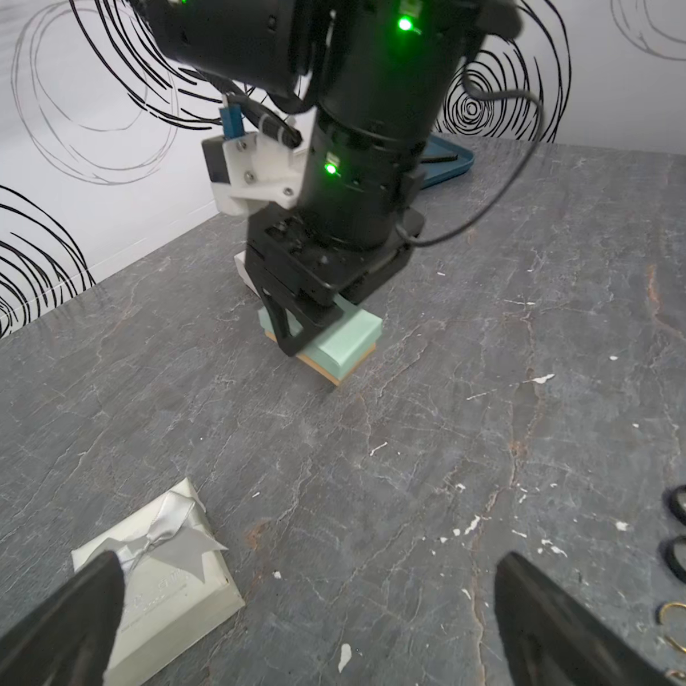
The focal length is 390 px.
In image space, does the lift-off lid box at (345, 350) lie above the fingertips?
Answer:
yes
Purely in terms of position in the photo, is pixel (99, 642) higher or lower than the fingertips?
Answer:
lower
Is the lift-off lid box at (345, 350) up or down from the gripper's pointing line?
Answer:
down
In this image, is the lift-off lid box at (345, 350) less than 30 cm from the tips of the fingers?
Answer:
yes
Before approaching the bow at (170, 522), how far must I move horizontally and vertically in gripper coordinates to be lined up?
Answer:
8.1 cm left and 9.7 cm down
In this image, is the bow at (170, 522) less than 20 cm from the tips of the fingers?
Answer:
yes
